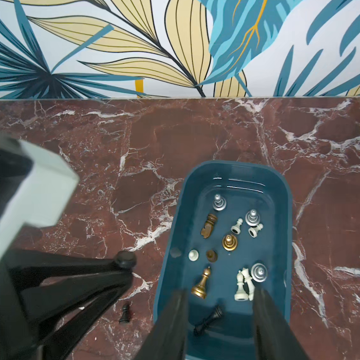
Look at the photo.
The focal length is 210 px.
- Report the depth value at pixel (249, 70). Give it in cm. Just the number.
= 43.1
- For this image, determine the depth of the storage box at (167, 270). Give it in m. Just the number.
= 0.299
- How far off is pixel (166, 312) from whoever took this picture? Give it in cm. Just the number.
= 8.1
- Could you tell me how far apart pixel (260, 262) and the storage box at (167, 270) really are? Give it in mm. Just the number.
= 143
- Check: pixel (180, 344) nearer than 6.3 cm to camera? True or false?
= False.
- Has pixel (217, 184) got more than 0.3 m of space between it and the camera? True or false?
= True.
